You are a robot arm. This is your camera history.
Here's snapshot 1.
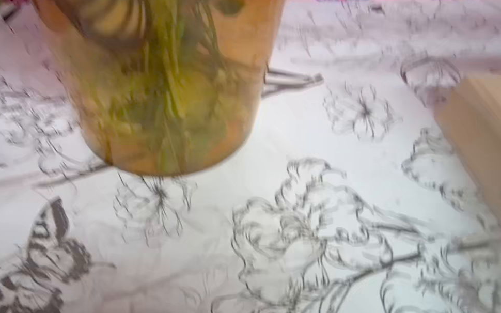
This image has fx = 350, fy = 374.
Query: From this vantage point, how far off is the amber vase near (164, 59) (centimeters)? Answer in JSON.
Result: {"result_cm": 17.4}
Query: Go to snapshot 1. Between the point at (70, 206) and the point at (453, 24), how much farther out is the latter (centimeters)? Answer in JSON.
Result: {"result_cm": 18.8}
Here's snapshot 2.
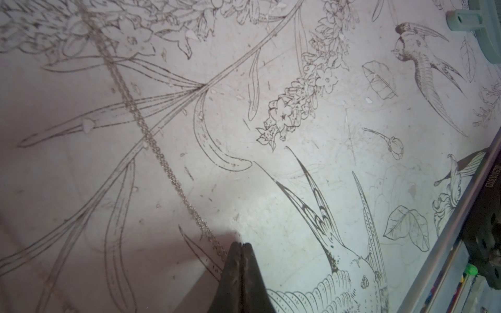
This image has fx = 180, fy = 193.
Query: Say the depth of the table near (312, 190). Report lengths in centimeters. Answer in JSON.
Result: {"result_cm": 12.3}
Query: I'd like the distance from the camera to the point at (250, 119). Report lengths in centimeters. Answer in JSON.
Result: {"result_cm": 11.0}
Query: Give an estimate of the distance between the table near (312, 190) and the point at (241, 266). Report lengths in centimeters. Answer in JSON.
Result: {"result_cm": 7.1}
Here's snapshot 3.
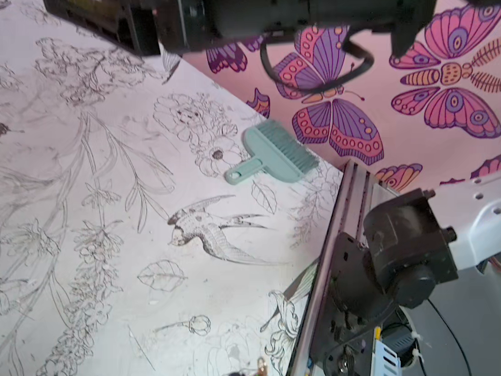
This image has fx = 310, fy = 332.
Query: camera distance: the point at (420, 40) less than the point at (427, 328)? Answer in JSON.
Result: {"result": false}
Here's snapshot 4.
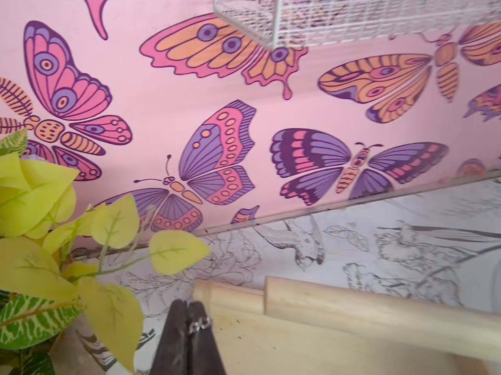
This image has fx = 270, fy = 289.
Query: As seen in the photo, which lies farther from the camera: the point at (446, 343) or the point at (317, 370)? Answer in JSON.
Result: {"result": "point at (317, 370)"}
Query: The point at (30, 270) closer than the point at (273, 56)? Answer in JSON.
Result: {"result": true}
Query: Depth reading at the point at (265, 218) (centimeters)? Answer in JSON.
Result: {"result_cm": 53.1}
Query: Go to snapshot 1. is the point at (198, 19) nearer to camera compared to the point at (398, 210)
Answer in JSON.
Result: {"result": true}
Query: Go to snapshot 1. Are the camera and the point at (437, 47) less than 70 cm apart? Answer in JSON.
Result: {"result": true}
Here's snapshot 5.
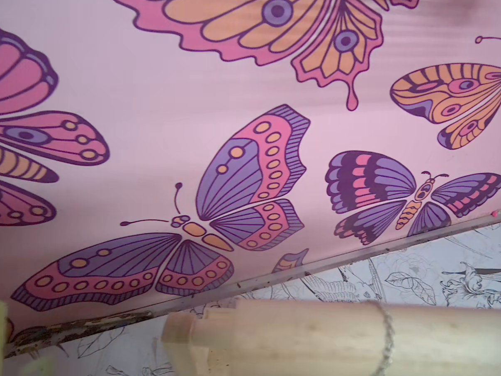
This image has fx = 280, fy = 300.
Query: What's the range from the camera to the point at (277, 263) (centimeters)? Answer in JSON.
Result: {"result_cm": 38.3}
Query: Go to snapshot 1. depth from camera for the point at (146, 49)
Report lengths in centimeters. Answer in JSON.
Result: {"result_cm": 16.8}
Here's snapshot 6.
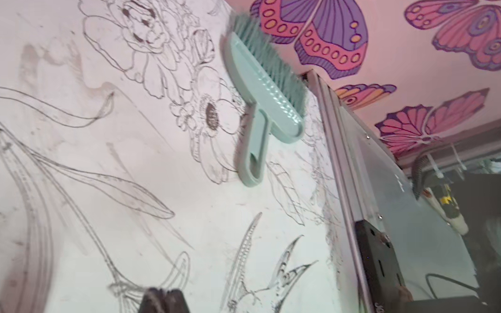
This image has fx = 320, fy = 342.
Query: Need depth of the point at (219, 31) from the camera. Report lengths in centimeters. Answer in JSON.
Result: {"result_cm": 29.8}
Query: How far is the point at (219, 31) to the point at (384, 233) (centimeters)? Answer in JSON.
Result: {"result_cm": 26.7}
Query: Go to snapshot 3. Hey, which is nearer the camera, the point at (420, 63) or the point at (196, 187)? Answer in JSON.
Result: {"result": "point at (196, 187)"}
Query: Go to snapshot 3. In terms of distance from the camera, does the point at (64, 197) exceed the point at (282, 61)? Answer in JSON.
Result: {"result": false}
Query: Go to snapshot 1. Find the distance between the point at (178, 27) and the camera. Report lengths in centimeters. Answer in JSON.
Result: {"result_cm": 16.4}
